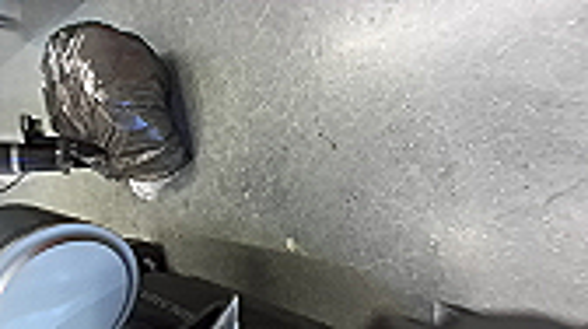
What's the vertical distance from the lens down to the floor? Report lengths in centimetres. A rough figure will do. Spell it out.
Thirty-nine centimetres

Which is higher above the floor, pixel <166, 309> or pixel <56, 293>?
Pixel <56, 293>

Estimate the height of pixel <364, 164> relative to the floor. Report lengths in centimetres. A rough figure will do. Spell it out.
Zero centimetres

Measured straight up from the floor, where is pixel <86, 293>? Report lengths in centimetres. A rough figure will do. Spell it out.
Twenty-eight centimetres

